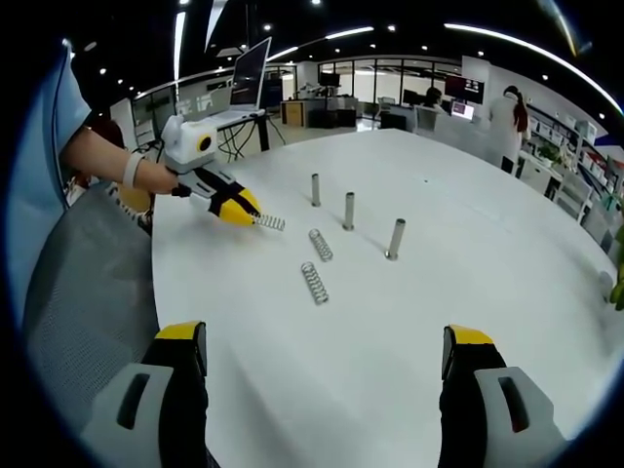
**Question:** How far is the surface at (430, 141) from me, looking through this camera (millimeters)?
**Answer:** 832 millimeters

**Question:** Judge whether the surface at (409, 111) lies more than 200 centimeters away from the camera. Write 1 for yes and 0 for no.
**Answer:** 1

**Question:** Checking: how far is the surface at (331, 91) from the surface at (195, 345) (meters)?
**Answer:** 5.551 meters

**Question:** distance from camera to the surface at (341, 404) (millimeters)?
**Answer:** 131 millimeters

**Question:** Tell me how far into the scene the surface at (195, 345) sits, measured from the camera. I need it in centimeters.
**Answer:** 6.1 centimeters

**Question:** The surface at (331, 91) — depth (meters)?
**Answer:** 4.181 meters

